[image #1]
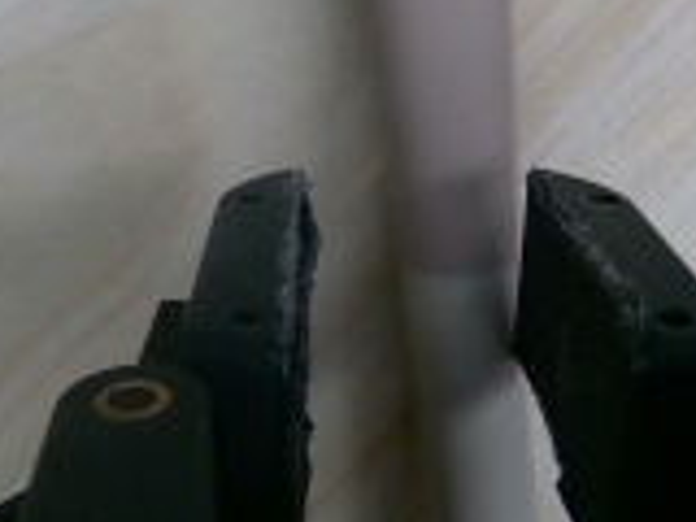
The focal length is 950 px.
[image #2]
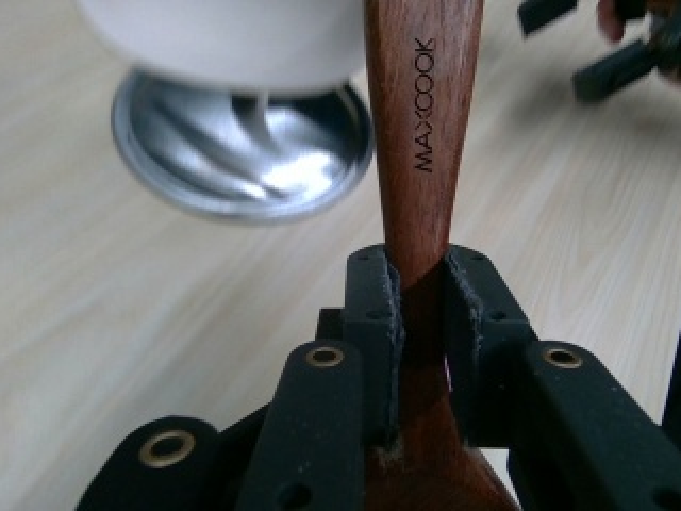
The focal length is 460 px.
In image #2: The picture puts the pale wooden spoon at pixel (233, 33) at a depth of 0.15 m.
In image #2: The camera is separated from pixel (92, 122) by 0.26 m.
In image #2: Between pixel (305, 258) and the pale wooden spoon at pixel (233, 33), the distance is 0.12 m.
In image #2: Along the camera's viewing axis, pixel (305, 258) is 0.24 m out.
